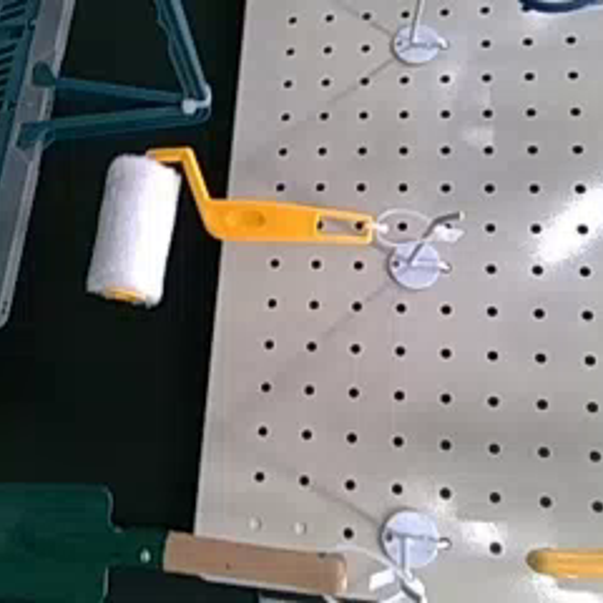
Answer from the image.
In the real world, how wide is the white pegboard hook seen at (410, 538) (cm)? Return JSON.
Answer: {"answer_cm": 3}
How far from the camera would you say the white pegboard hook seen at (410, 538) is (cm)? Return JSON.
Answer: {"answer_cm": 32}
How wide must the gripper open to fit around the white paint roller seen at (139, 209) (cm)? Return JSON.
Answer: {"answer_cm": 4}
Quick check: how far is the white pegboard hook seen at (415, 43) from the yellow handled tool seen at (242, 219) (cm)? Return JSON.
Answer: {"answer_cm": 22}
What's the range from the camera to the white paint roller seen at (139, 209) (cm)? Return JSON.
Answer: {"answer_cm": 31}
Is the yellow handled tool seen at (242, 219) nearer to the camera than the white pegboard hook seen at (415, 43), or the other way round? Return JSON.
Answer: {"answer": "yellow handled tool"}
